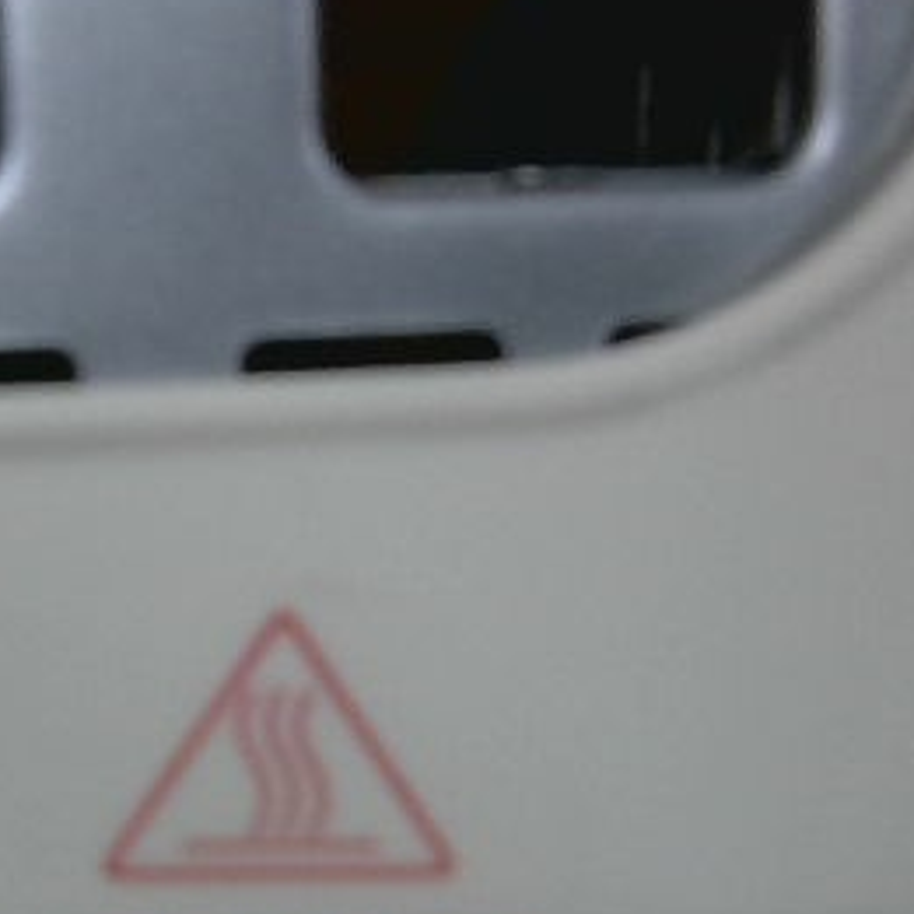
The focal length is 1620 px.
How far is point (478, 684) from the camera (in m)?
0.100
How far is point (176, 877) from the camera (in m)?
0.100
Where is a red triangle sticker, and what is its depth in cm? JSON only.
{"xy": [278, 789], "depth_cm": 9.9}
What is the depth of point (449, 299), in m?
0.104
